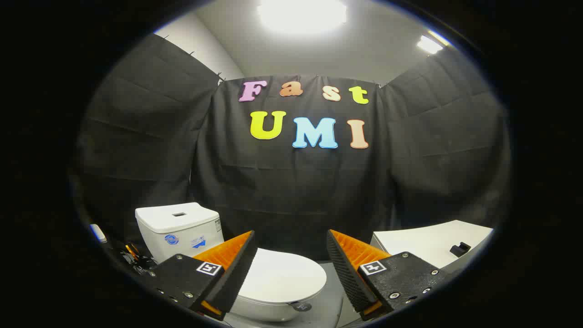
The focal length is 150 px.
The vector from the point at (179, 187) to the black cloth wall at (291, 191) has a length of 36 in.
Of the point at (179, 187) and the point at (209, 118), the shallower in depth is the point at (179, 187).
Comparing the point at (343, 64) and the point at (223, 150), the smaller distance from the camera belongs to the point at (223, 150).
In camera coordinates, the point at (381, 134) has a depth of 44 in.
